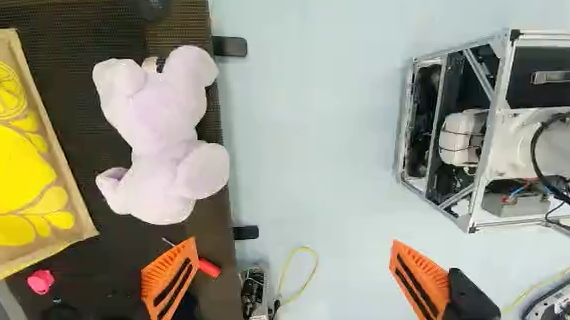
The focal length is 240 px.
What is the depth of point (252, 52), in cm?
99.0
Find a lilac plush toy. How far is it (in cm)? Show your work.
Location: (164, 135)
Edges: (148, 61), (169, 224)
Span in pixels = sqrt((169 - 148)^2 + (224 - 61)^2) = 164 px
Actual span: about 26.3 cm
Depth = focal length * actual span / span in pixels = 240 * 26.3 / 164 = 38.5 cm
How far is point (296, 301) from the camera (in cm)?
151.4
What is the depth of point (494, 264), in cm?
147.4
